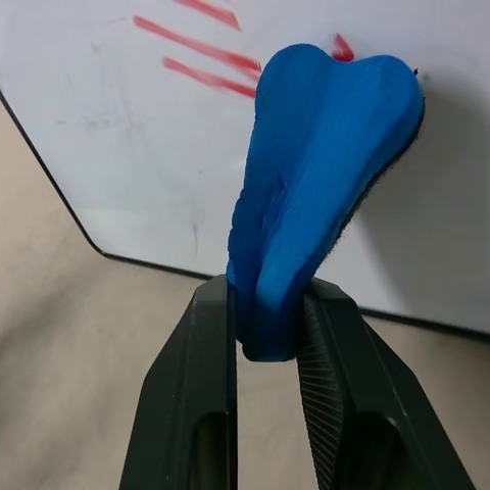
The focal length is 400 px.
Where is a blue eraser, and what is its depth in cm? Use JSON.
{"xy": [336, 121], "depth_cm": 8.2}
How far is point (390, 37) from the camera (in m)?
0.090
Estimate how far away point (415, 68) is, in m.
0.090
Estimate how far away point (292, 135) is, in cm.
8.6
